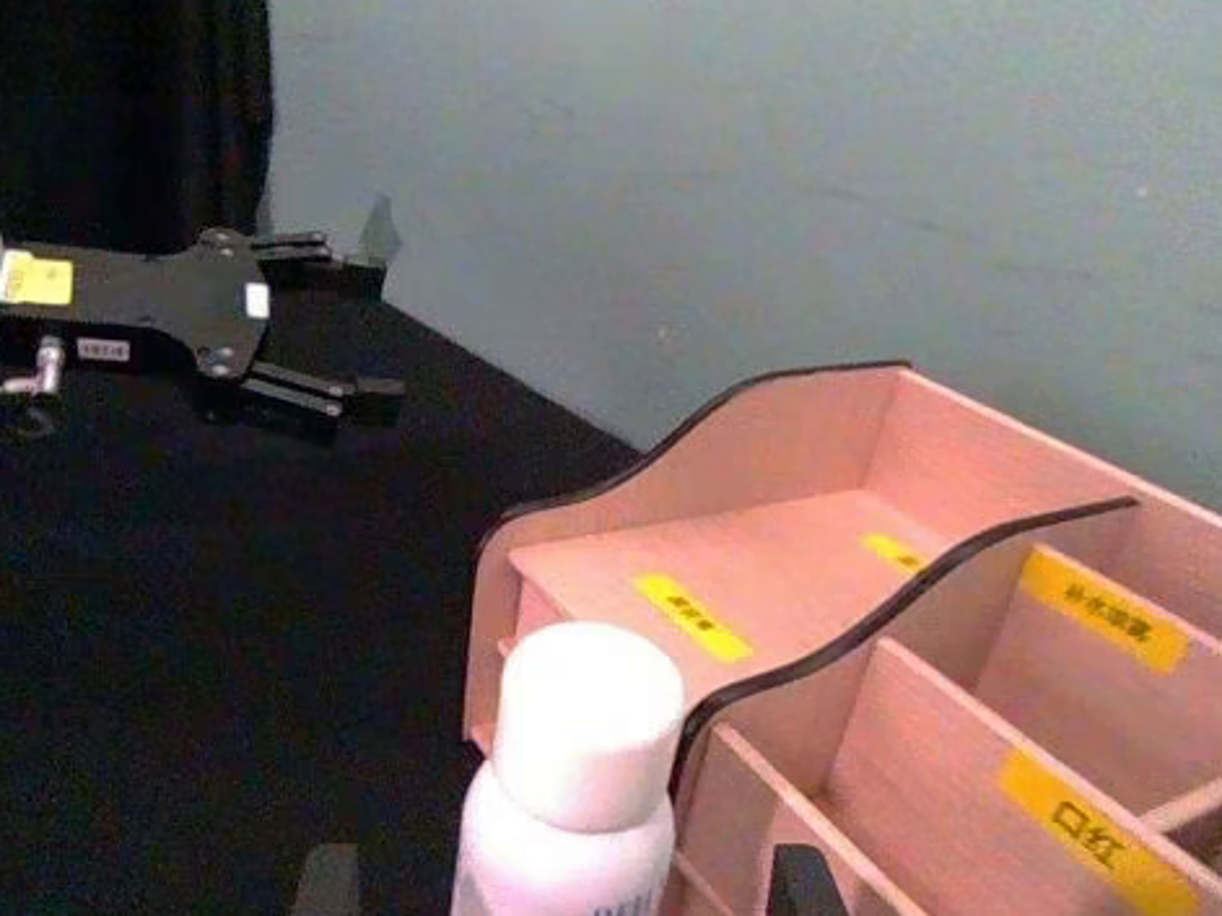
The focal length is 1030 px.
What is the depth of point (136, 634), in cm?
42.3
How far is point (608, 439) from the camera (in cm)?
66.3
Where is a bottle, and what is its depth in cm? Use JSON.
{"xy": [566, 818], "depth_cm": 19.1}
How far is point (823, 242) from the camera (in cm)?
51.0
